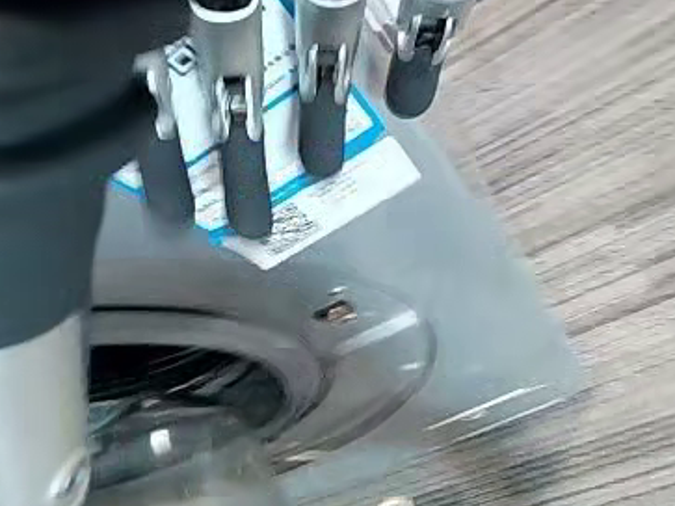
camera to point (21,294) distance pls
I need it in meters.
0.061 m
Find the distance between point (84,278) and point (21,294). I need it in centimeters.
1.0 cm
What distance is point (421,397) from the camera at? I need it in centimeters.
42.7 cm
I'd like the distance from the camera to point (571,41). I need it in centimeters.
72.3 cm
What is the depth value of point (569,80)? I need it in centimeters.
70.6 cm
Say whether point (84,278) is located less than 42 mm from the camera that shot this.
no
